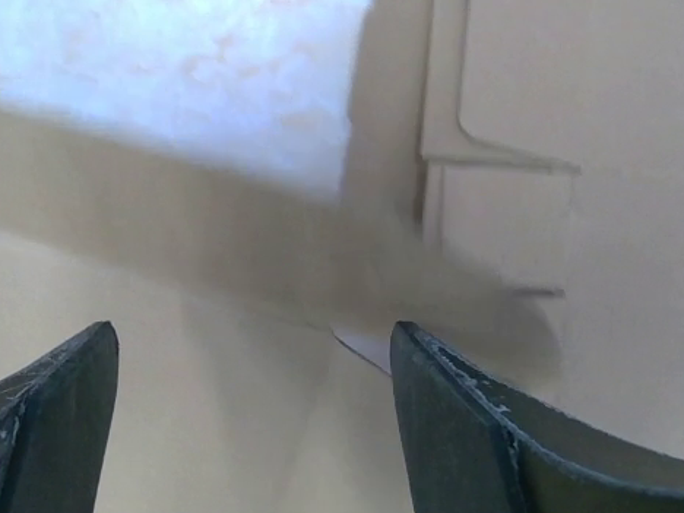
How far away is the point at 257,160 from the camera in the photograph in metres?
0.364

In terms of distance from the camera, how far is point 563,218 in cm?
30.2

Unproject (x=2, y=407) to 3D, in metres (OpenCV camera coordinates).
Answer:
(-0.050, 0.022, 0.088)

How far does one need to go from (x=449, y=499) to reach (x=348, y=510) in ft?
0.329

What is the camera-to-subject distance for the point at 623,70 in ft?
1.014

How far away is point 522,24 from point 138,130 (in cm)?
22.5

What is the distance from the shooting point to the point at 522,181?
12.05 inches

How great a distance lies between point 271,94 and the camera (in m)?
0.371

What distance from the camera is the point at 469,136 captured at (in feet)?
1.019

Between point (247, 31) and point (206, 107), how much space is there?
0.054m

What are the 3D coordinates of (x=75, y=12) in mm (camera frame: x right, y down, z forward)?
(-179, -164, 402)

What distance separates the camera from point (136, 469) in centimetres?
20.3

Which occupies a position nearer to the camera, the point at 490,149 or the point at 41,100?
the point at 490,149

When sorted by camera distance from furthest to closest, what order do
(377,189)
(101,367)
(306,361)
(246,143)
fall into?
(246,143), (377,189), (306,361), (101,367)

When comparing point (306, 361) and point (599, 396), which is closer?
point (306, 361)

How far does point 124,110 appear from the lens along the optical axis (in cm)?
38.3

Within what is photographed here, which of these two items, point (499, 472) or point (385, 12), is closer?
point (499, 472)

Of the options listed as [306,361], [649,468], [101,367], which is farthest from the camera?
[306,361]

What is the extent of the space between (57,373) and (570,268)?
24.8 centimetres

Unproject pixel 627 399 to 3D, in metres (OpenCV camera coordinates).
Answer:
(0.122, 0.062, 0.288)

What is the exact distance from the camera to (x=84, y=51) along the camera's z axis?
39.5cm

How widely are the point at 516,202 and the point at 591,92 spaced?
0.063 meters

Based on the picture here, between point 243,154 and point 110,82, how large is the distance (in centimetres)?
10.6
